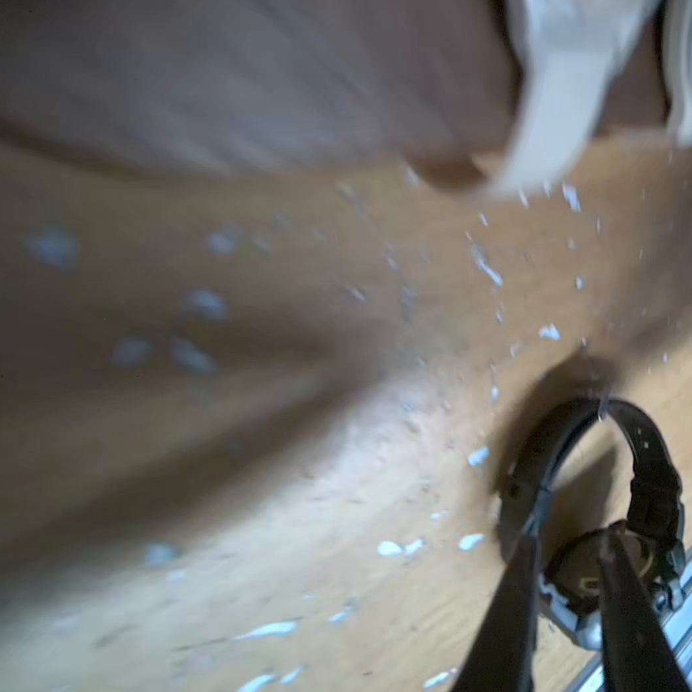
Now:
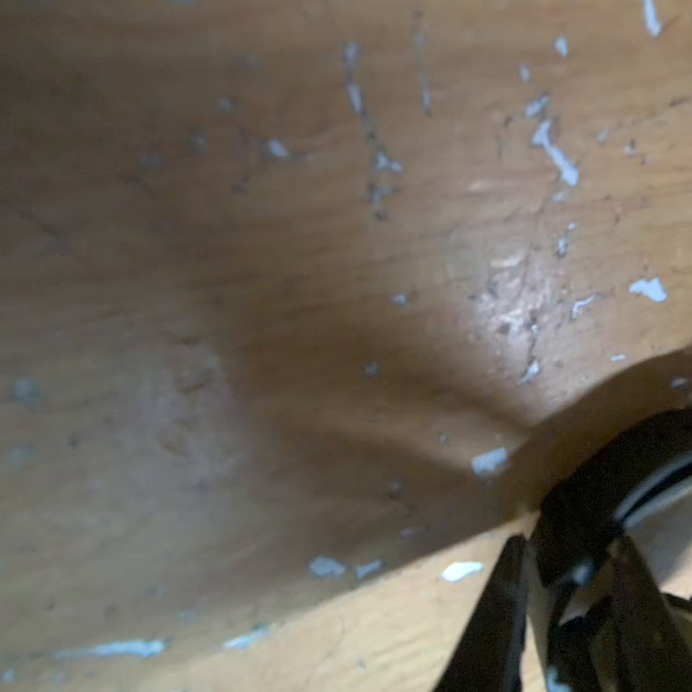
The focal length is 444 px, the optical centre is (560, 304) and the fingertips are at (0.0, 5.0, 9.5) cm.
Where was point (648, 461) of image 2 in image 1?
[556, 432]
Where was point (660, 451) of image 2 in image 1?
[561, 424]
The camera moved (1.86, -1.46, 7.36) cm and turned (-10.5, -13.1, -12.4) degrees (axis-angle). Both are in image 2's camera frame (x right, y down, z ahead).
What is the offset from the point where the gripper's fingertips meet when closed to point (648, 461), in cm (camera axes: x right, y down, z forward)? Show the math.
In image 1: (556, 432)
Lens distortion: small
Corrected for the turn = (556, 432) rotated by (10.5, 13.1, 12.4) degrees = (638, 356)
Parallax in y = 356 − 461 = -105 px
Pixels from centre = 356 − 304 = 52 px
Depth = (focal length × move down − pixels from centre × move ahead) / parallax = (444 × (-1.46) − 52 × 7.36) / (-105) = (-648.24 − 382.72) / (-105) = -1030.96 / (-105) = 9.8 cm
Right of the camera ≈ 1.9 cm
Down from the camera ≈ 3.2 cm
Offset = (right, down, depth) − fingertips = (1.9, 3.2, 9.8) − (0.0, 5.0, 9.5) = (1.9, -1.8, 0.3) cm
Would closing now pinch that exact spot? maybe
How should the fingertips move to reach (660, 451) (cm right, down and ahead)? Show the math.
In image 1: (561, 424)
Lens distortion: small
Corrected for the turn = (561, 424) rotated by (10.5, 13.1, 12.4) degrees = (645, 350)
Parallax in y = 350 − 451 = -101 px
Pixels from centre = 350 − 304 = 46 px
Depth = (focal length × move down − pixels from centre × move ahead) / parallax = (444 × (-1.46) − 46 × 7.36) / (-101) = (-648.24 − 338.56) / (-101) = -986.8 / (-101) = 9.8 cm
Right of the camera ≈ 2.2 cm
Down from the camera ≈ 3.0 cm
Offset = (right, down, depth) − fingertips = (2.2, 3.0, 9.8) − (0.0, 5.0, 9.5) = (2.2, -2.0, 0.3) cm
Would closing now pinch that exact spot? maybe
